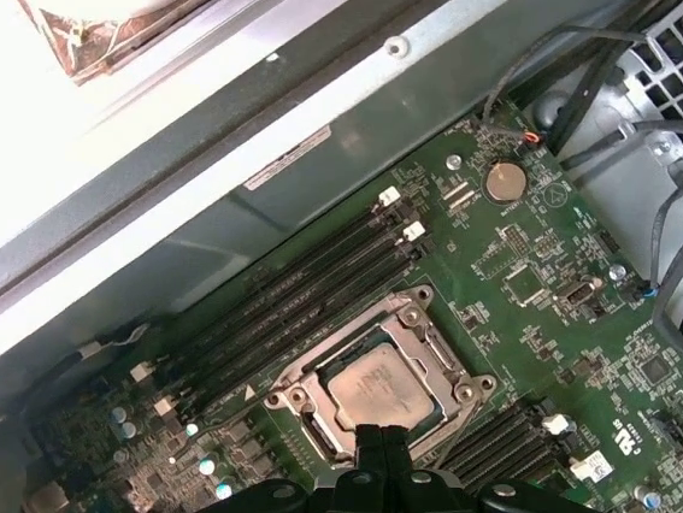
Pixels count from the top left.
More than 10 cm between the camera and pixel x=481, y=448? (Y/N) Y
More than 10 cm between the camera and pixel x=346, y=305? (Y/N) Y
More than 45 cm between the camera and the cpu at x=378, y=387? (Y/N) N
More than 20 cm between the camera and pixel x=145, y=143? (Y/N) N
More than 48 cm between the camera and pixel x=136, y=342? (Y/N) N
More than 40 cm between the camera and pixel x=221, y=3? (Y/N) N
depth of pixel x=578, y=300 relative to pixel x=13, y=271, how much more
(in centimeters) roughly 12.9 cm
